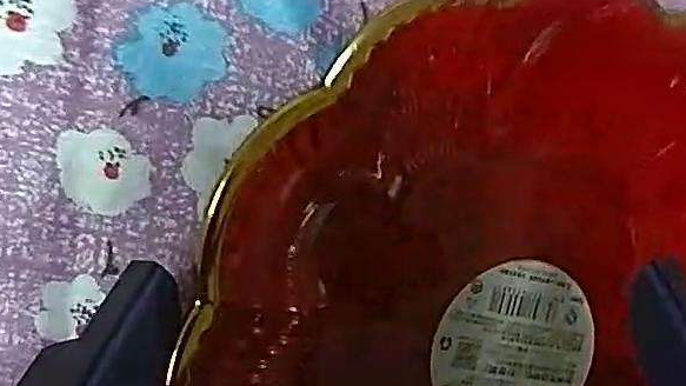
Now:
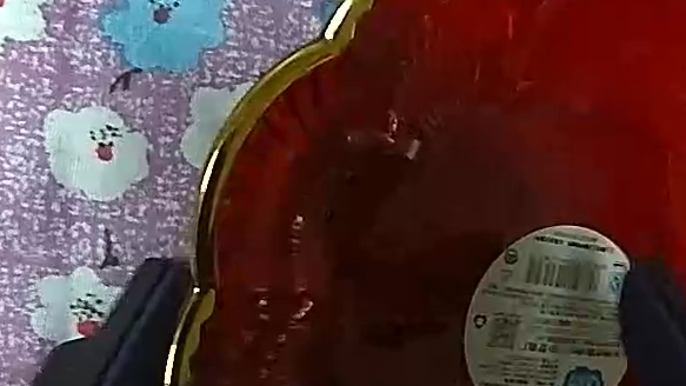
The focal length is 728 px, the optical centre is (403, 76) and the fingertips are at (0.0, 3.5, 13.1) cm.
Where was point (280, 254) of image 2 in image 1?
[275, 275]
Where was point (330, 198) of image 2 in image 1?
[319, 227]
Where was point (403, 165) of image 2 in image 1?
[385, 201]
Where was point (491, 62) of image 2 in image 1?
[470, 114]
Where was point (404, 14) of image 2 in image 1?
[396, 68]
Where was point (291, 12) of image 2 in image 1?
[289, 54]
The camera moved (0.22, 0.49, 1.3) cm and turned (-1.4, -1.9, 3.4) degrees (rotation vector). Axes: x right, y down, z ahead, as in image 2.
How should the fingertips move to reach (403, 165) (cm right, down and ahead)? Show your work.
Match in image 1: (385, 201)
Lens distortion: too large to triangulate
Depth by eye ≈ 13.4 cm
Right of the camera = (x - centre x) · depth / focal length = (403 - 403) · 13.4 / 728 = 0.0 cm
Down from the camera = (y - centre y) · depth / focal length = (165 - 76) · 13.4 / 728 = 1.6 cm
From the fingertips = (right, down, depth) - fingertips = (0.0, 1.6, 13.4) - (0.0, 3.5, 13.1) = (0.0, -1.9, 0.3) cm
Would the fingertips close on that exact spot? maybe
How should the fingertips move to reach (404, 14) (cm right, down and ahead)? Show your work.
Match in image 1: (396, 68)
Lens distortion: small
Corrected for the turn = (396, 68) rotated by (1.4, 1.9, -3.4) degrees = (419, 50)
Shift in y = 50 - 14 = 36 px
Pixels from centre = 50 - 76 = -26 px
Depth = (focal length · move down - pixels from centre · move ahead) / shift = (728 · 0.49 - (-26) · 1.3) / 36 = (356.72 - (-33.8)) / 36 = 390.52 / 36 = 10.8 cm
Right of the camera = (x - centre x) · depth / focal length = (404 - 403) · 10.8 / 728 = 0.0 cm
Down from the camera = (y - centre y) · depth / focal length = (14 - 76) · 10.8 / 728 = -0.9 cm
From the fingertips = (right, down, depth) - fingertips = (0.0, -0.9, 10.8) - (0.0, 3.5, 13.1) = (0.0, -4.4, -2.3) cm
Would the fingertips close on that exact spot? no
